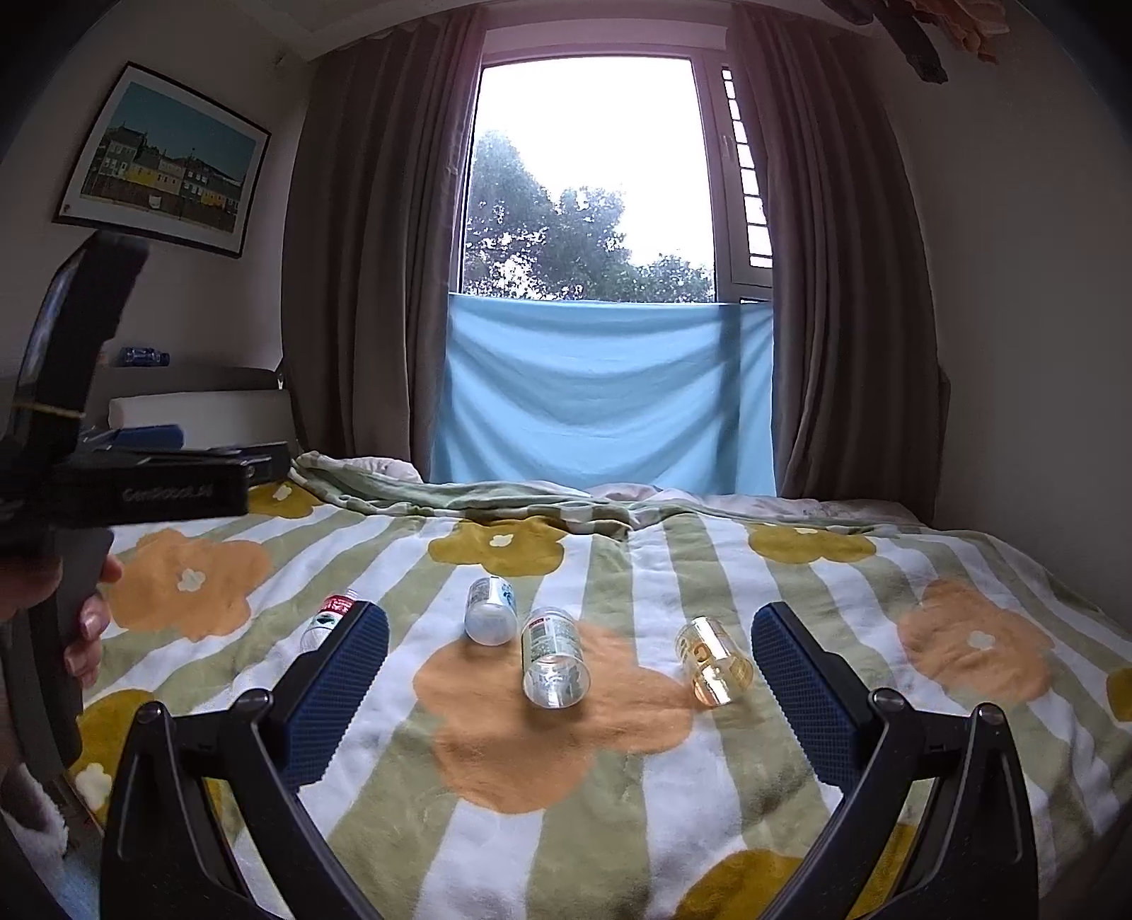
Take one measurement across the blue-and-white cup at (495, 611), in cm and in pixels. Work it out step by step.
Actual span ≈ 5.9 cm
Edges: (465, 611), (516, 611)
Span in the image = 516 − 465 = 51 px
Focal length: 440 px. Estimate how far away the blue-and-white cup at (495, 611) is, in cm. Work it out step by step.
Depth = focal length × actual span / span in the image = 440 × 5.9 / 51 = 50.9 cm
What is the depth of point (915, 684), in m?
0.326
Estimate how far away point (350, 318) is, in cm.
113.4
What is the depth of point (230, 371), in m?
0.962
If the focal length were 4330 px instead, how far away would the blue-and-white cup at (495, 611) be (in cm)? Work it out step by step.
Depth = focal length × actual span / span in the image = 4330 × 5.9 / 51 = 500.9 cm
